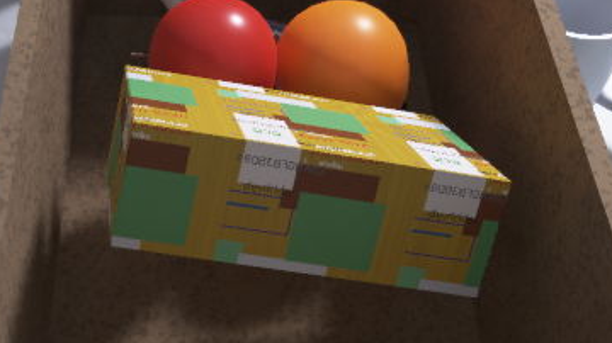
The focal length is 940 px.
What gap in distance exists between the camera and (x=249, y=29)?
491 millimetres

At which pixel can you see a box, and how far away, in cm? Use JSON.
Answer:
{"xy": [298, 184], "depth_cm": 40.7}

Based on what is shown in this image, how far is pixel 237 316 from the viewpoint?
1.757ft

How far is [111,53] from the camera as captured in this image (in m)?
0.643

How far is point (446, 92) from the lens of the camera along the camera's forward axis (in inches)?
24.35
